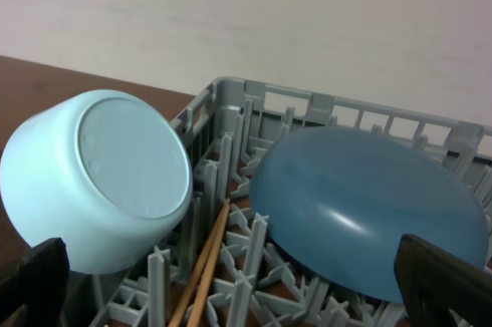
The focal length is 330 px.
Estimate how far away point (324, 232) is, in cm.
22.2
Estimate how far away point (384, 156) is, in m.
0.287
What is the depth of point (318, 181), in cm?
24.5
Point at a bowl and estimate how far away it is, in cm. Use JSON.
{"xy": [97, 183], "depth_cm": 16.8}
